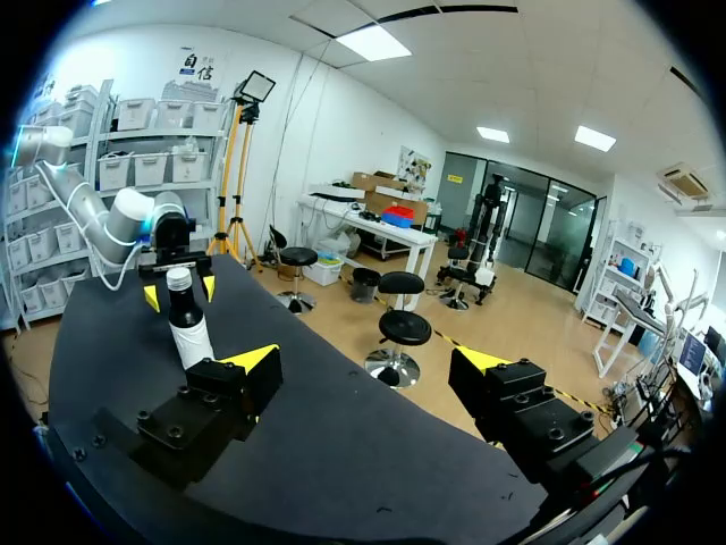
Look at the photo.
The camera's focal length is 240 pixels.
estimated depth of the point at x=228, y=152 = 1449 millimetres
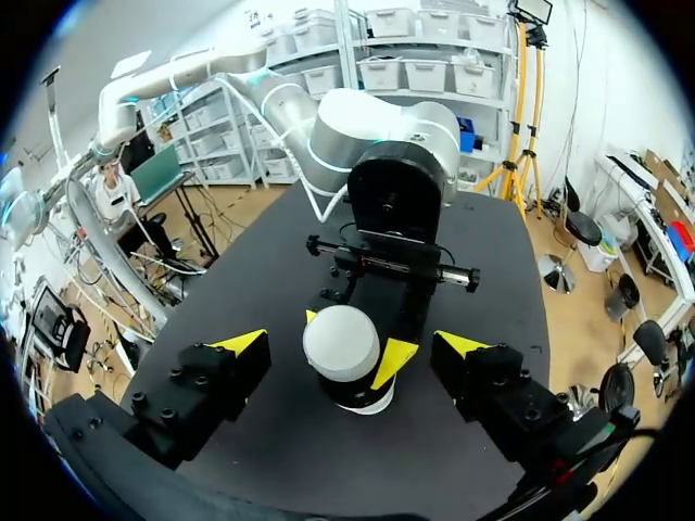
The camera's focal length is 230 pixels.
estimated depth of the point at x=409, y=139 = 217 millimetres
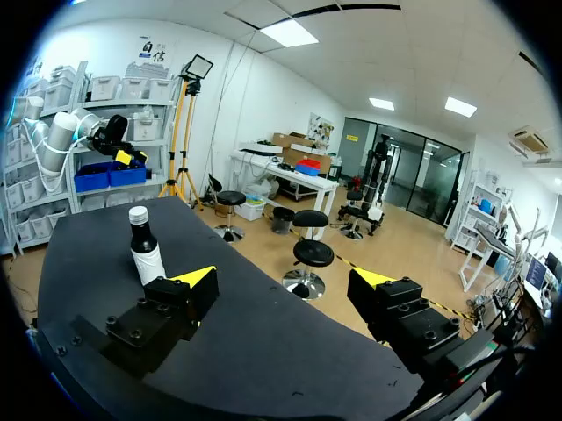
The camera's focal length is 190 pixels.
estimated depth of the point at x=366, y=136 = 4807 millimetres
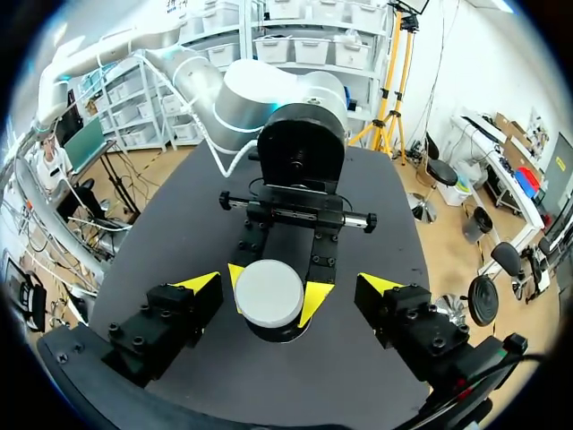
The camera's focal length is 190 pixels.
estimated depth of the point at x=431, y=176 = 1116 millimetres
